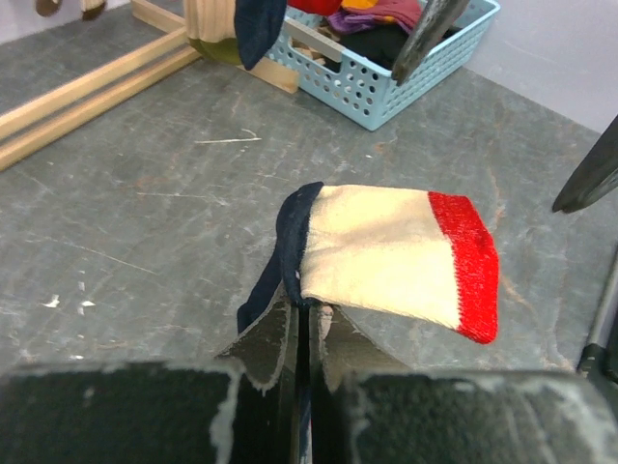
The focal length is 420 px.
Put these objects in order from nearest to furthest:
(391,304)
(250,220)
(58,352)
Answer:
1. (391,304)
2. (58,352)
3. (250,220)

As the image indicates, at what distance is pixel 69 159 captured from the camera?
0.41 m

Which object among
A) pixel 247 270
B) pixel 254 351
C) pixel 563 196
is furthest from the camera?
pixel 247 270

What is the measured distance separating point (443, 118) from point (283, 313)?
1.607ft

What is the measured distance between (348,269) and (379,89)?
0.37 m

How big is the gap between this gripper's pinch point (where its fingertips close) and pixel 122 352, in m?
0.21

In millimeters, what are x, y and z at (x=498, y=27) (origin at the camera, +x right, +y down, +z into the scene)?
(274, -295, 598)

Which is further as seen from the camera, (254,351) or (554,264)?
(554,264)

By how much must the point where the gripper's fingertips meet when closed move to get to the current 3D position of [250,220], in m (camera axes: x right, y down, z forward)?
(-0.053, -0.029, 0.240)

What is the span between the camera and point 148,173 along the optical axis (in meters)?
0.41

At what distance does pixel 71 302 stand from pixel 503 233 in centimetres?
39.6

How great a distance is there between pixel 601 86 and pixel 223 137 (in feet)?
1.68

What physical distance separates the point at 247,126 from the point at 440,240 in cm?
38.0

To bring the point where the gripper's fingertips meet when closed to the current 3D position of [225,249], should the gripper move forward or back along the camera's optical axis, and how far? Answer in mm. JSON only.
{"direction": "forward", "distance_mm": 217}

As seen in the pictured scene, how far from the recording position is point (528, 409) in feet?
0.10

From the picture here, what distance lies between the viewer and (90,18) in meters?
0.50

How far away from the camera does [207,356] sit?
0.31m

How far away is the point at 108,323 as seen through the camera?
1.022 ft

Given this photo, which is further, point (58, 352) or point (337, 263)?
point (58, 352)

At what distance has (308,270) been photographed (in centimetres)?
12.2

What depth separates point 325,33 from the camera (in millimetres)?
592

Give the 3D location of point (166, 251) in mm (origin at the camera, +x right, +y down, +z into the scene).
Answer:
(-121, 17, 356)

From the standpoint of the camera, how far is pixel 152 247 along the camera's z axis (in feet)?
1.17

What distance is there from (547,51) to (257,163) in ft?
1.48

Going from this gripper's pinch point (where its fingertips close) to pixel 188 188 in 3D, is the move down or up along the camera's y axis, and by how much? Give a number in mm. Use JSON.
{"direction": "up", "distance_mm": 60}

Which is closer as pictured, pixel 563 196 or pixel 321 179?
pixel 563 196

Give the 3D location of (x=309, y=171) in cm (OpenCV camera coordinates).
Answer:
(0.0, -6.3, 43.9)
